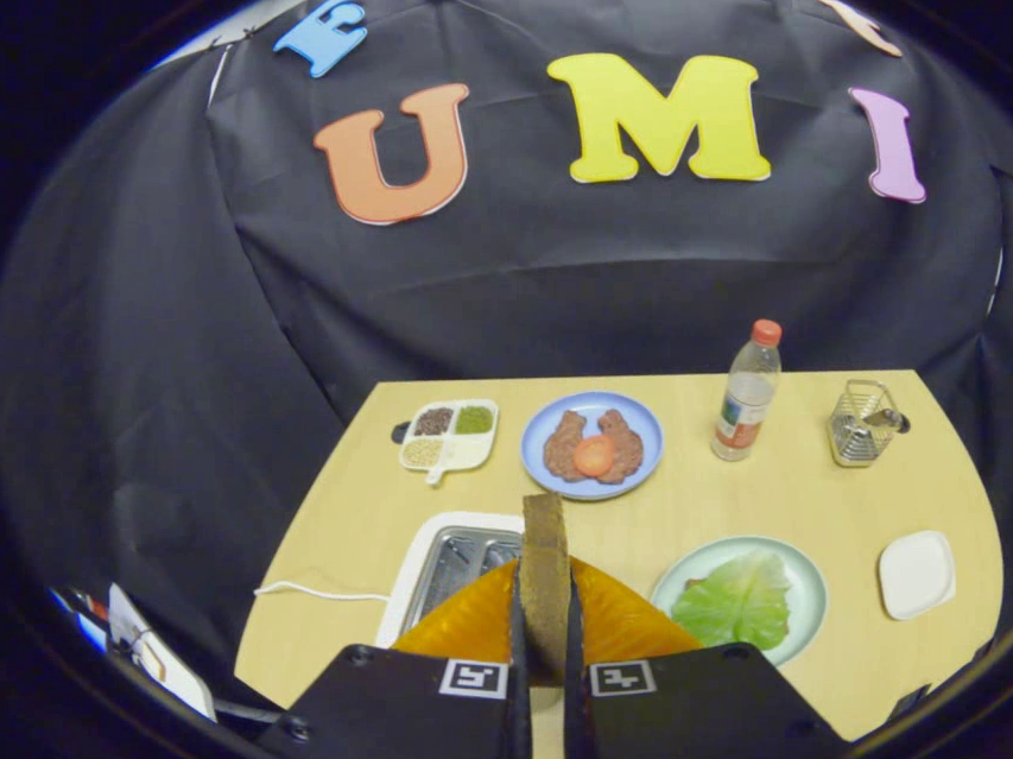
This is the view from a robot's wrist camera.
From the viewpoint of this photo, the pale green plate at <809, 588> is 298 mm away.
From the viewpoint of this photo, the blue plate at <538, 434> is 580 mm away.
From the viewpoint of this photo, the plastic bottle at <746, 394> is 416 mm away.
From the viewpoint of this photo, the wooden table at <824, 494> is 408 mm away.
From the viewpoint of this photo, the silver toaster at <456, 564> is 299 mm away.
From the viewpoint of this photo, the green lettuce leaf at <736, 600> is 305 mm away.
